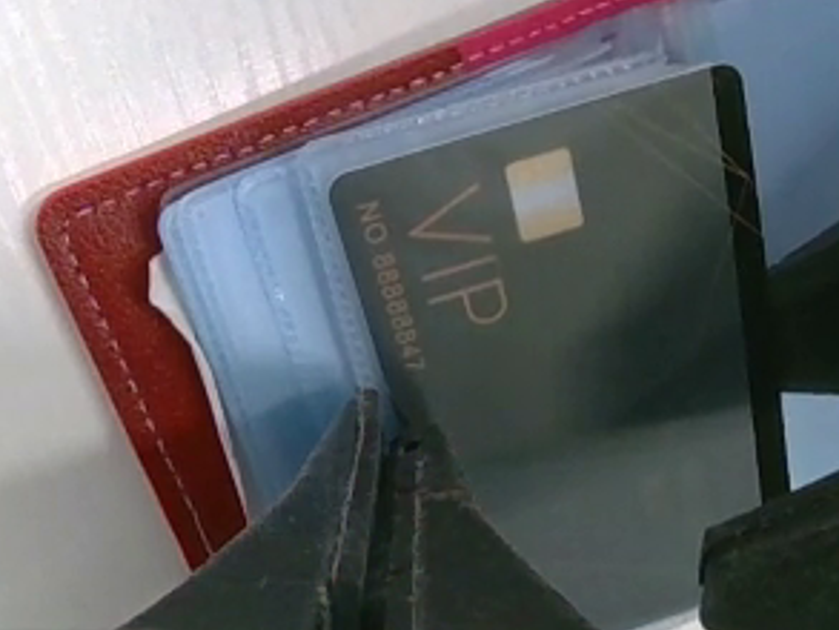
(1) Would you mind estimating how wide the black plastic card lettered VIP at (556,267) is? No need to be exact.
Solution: 52 millimetres
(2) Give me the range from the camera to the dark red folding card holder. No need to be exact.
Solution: 137 millimetres
